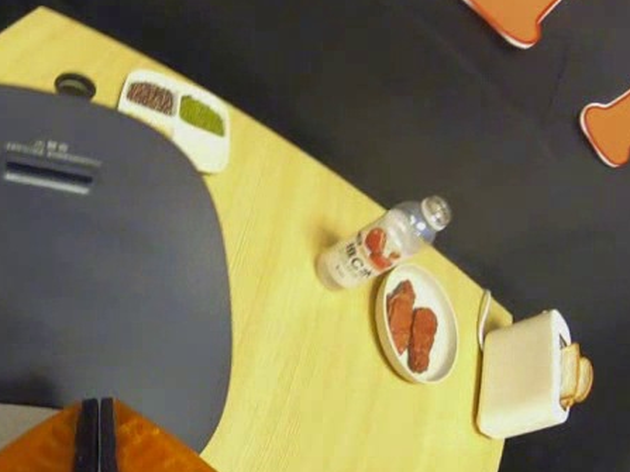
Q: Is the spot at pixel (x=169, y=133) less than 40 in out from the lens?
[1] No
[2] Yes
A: 2
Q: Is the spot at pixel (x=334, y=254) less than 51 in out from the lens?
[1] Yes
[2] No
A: 1
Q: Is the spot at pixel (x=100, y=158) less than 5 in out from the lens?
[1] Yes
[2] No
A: 2
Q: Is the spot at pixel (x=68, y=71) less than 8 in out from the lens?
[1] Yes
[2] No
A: 2
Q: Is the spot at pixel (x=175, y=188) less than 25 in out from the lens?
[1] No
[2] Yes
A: 2
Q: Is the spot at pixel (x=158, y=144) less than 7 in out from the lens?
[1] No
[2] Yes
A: 1
